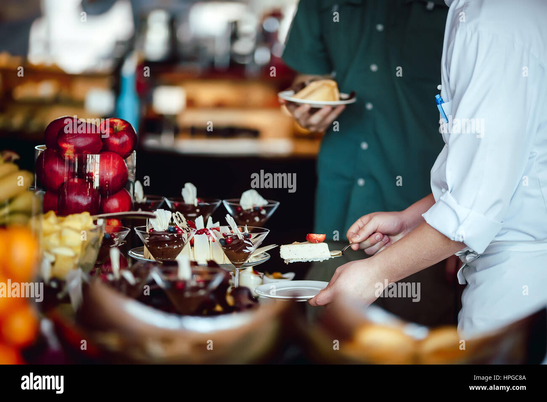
Comparing the glass vase of red apples with the white plate with pastry at [319, 94], the object at greater depth is the white plate with pastry.
For the small white saucer at [317, 103] versus the white plate at [226, 267], the deeper object is the small white saucer.
The vector from the glass vase of red apples at [87, 165] to the white plate at [226, 267] has a length of 0.30 m.
Looking at the surface at [433, 16] and the surface at [14, 258], the camera sits closer to the surface at [14, 258].
The white plate with pastry at [319, 94] and the small white saucer at [317, 103] sit about 0.12 m from each other.
In camera coordinates, the surface at [387, 32] has a depth of 2.11 m.
Measured point to point, the surface at [387, 32] and the surface at [433, 16] are 0.12 m apart.
